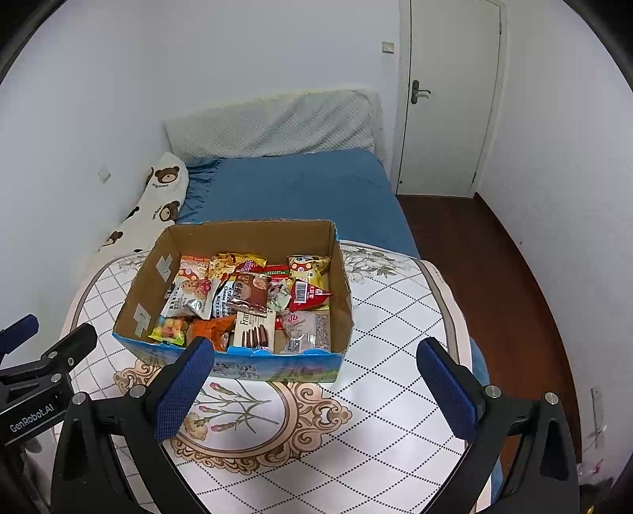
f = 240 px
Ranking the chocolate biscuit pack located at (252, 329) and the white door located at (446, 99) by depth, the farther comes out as the white door.
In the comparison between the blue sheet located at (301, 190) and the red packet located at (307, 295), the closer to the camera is the red packet.
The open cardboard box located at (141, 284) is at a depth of 36.3 cm.
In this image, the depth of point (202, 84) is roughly 111.8 cm.
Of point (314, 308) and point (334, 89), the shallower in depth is point (314, 308).
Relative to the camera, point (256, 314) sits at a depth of 39.1 cm.
